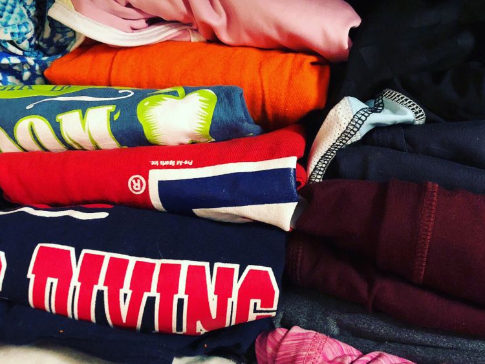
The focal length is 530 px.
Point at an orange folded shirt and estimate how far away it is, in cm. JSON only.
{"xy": [206, 65], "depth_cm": 43.3}
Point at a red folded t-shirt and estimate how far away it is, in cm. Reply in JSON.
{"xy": [167, 177], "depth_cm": 38.3}
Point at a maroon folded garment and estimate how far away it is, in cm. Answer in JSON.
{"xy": [449, 309], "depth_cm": 34.7}
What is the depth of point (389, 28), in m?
0.415
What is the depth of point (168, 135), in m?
0.400
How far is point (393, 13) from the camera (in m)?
0.423
